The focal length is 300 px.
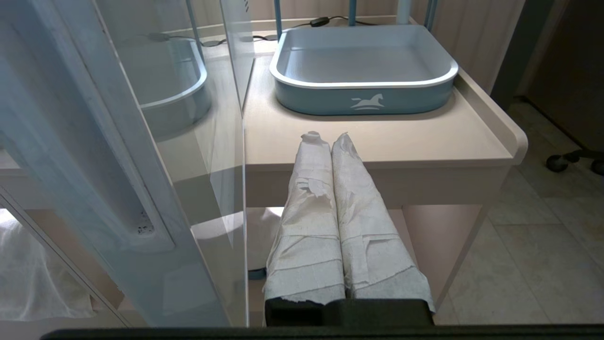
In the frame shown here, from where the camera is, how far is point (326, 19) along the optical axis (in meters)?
0.933

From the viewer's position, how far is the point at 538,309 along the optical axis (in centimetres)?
115.9

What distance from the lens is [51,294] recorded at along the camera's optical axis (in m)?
0.802

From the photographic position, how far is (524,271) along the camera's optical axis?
126.4 cm

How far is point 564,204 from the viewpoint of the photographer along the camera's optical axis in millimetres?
1485

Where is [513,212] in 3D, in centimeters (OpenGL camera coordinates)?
(101.2, -20.0, -145.9)

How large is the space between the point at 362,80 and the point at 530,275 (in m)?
1.185

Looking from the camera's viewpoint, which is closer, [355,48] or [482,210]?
[482,210]

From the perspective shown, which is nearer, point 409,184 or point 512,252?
point 409,184

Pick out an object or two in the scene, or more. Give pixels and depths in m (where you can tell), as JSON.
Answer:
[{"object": "open door", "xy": [117, 165]}, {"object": "blue-grey tray", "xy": [363, 70], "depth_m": 0.696}]

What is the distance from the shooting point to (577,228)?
4.577 feet

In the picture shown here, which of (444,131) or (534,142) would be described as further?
(534,142)

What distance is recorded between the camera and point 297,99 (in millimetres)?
545

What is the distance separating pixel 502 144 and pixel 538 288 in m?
1.112

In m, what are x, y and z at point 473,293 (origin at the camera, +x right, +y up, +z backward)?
(0.673, -0.483, -1.201)

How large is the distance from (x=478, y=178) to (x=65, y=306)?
1012 millimetres

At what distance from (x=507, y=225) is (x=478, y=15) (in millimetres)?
957

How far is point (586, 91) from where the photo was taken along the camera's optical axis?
1.766 metres
